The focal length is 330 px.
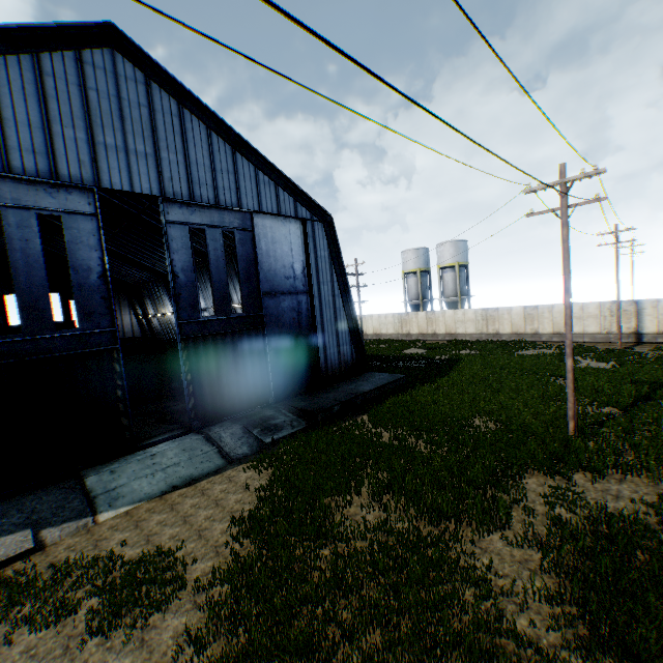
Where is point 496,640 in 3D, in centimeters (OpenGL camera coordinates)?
(281, -525, -563)

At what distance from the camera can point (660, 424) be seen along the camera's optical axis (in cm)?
1245

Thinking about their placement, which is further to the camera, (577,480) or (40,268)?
(40,268)

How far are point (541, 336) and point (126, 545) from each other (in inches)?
1436

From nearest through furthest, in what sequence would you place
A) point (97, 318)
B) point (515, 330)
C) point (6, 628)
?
point (6, 628), point (97, 318), point (515, 330)

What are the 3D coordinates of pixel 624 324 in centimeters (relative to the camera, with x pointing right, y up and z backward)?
(2548, 59, -2886)

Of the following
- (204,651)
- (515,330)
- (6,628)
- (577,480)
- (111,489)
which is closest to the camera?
(204,651)

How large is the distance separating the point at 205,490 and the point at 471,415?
38.3 ft

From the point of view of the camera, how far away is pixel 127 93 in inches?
539

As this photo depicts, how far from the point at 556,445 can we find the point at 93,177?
1954 centimetres

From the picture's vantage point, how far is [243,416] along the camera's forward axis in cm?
1670

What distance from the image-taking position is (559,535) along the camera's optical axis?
759 centimetres

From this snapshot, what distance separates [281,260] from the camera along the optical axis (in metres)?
19.2

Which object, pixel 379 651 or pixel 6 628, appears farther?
pixel 6 628

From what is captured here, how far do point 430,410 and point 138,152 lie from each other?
1736 centimetres

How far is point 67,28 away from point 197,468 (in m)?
16.9

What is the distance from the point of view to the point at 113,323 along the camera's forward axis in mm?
13133

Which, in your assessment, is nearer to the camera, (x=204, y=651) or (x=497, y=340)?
(x=204, y=651)

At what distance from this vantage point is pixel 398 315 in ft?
147

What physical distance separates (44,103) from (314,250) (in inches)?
525

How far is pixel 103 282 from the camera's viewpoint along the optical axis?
42.3 ft

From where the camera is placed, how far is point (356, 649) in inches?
225

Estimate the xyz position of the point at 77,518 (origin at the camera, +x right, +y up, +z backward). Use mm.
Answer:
(-7768, -5711, -10125)
